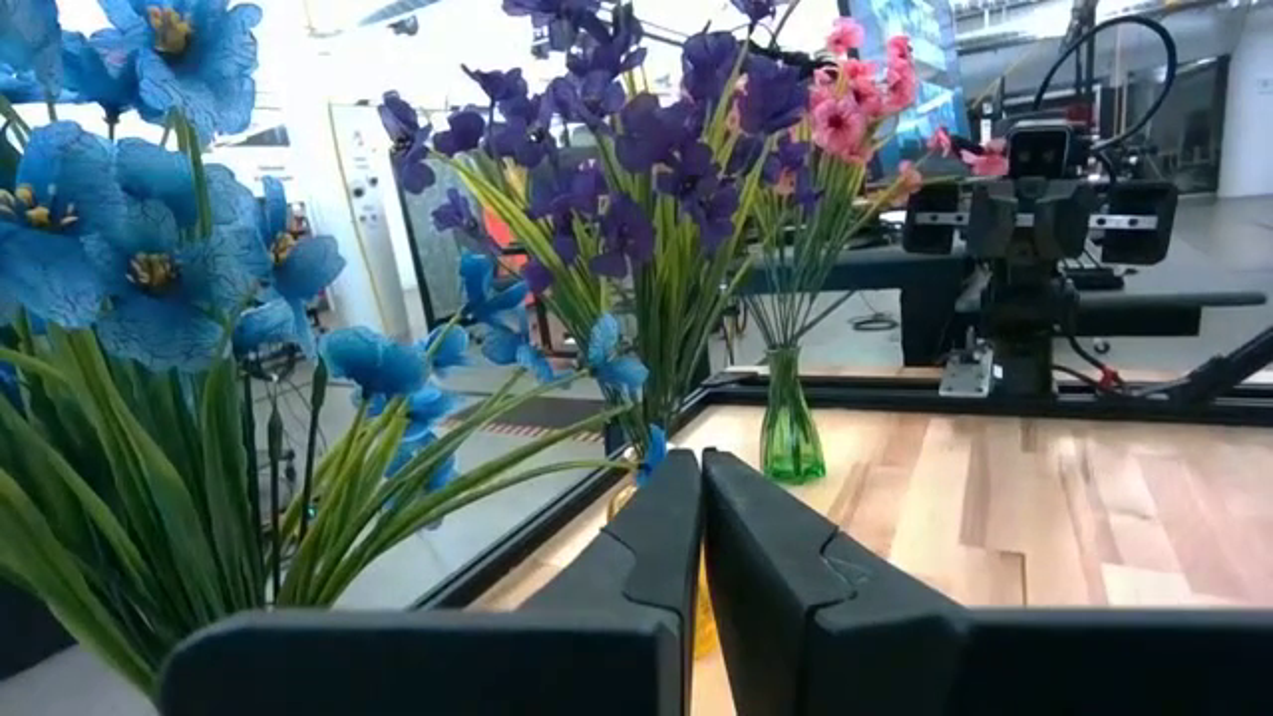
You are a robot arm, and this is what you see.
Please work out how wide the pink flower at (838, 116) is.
3.6 cm
